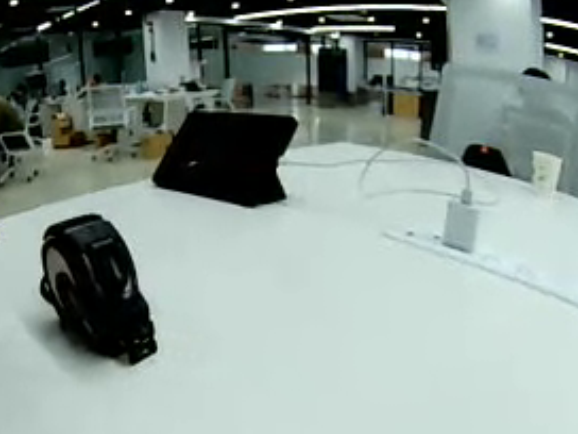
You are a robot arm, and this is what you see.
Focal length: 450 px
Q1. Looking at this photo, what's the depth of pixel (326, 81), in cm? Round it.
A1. 566 centimeters

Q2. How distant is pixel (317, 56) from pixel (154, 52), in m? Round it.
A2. 2.08 meters

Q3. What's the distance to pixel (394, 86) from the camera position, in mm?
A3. 5501 millimeters

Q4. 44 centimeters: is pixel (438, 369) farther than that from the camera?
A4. no

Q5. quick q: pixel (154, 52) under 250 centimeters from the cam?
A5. no

